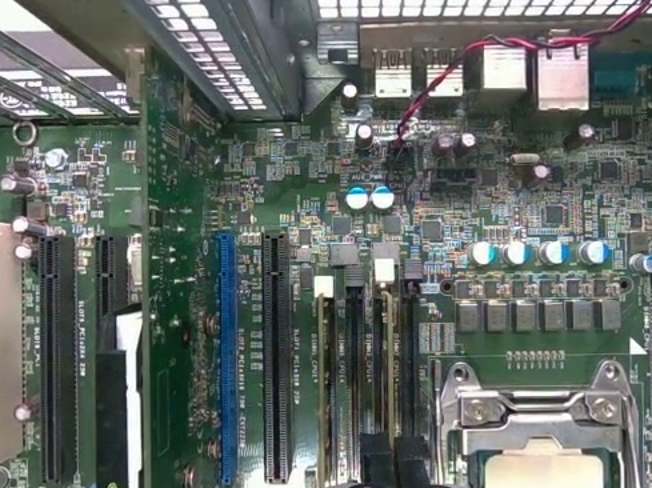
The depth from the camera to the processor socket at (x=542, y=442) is 184 mm.
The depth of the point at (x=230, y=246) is 194 mm.
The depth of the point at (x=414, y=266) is 177 mm.
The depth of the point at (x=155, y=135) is 135 mm.
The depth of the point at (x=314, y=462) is 194 mm.
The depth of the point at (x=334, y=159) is 199 mm.
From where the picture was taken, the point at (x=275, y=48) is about 151 mm away.
